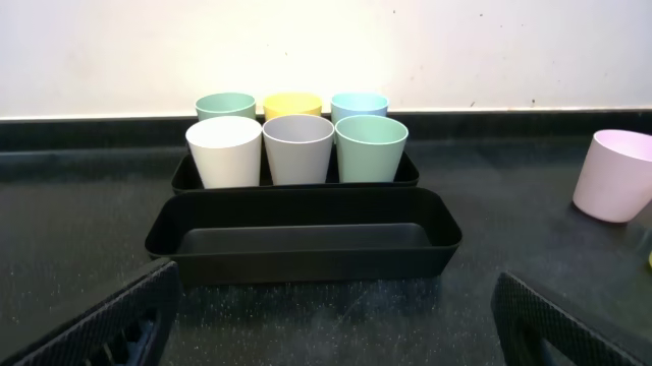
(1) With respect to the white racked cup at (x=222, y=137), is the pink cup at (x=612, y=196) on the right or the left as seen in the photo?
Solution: right
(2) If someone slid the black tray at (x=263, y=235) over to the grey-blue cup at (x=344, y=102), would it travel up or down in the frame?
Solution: up
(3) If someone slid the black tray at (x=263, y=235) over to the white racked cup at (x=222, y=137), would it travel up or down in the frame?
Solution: up
